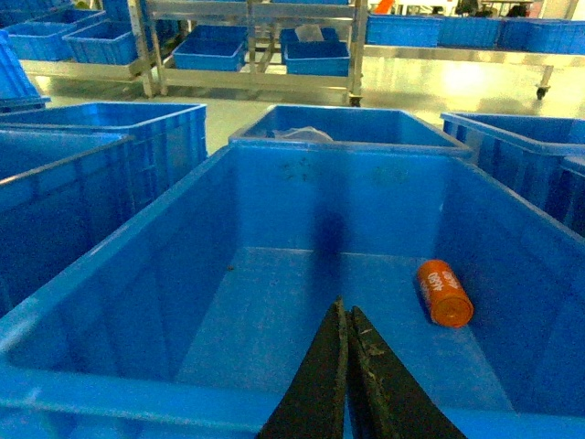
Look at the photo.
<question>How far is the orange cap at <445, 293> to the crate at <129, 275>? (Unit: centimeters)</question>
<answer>32.5</answer>
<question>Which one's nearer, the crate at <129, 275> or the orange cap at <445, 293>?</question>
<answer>crate</answer>
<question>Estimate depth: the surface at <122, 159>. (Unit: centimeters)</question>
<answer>52.2</answer>
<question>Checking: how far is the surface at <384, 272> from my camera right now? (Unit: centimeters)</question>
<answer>51.6</answer>
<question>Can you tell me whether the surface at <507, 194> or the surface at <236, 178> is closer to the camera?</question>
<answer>surface at <507, 194></answer>
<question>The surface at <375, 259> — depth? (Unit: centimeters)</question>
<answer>54.4</answer>
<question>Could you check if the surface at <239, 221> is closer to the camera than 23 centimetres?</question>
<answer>No.</answer>
